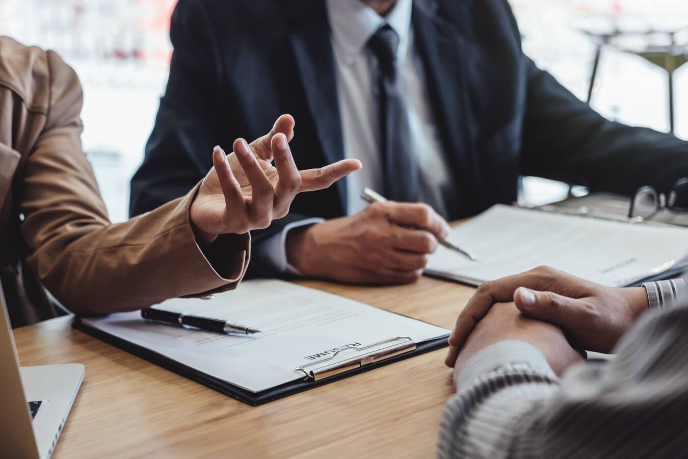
Edge to edge, the pen on document at (x=196, y=321) spans one centimetre.
The estimated width of the blazer cuff at (x=212, y=256) is eleven centimetres.
Seen from the camera, of the blazer cuff at (x=212, y=256) and the black clipboard at (x=234, y=389) the further one is the blazer cuff.
